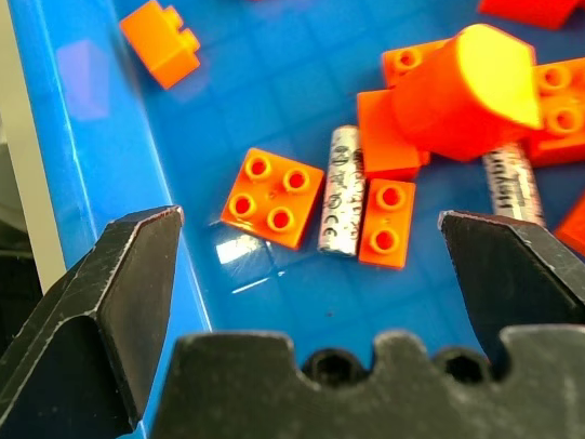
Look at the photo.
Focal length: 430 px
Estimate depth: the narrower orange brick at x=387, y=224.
148 millimeters
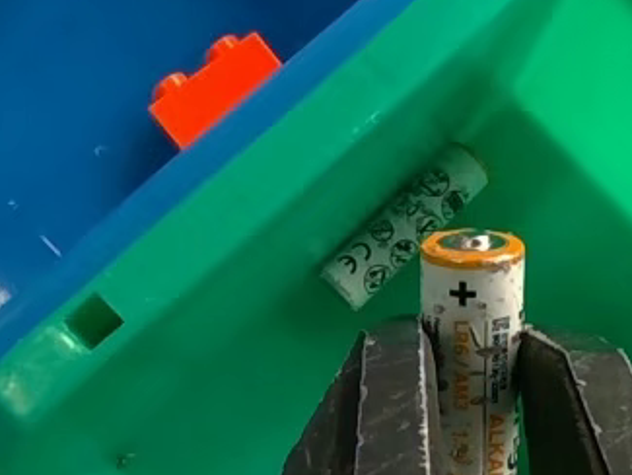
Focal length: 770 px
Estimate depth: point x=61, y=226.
213 millimeters
